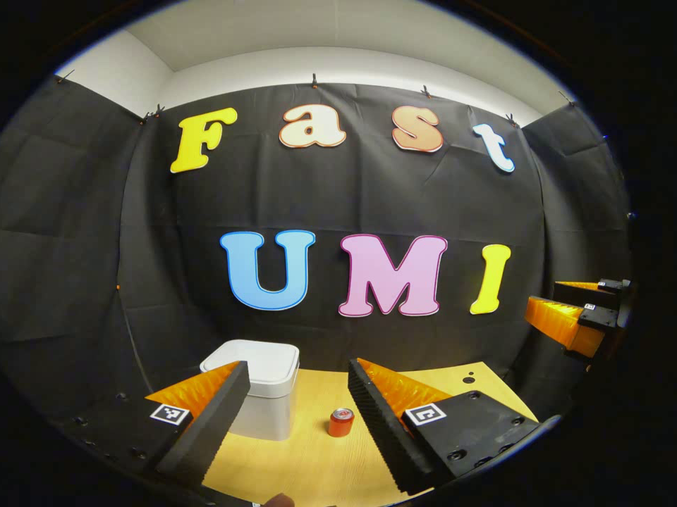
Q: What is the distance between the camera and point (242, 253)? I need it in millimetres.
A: 724 millimetres
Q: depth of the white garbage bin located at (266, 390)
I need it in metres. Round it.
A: 0.35 metres
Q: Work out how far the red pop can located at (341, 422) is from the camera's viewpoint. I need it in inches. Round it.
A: 16 inches
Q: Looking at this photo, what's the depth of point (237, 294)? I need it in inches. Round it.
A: 29 inches
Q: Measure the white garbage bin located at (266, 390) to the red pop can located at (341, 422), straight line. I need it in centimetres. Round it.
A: 24 centimetres
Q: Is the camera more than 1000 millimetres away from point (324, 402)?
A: no
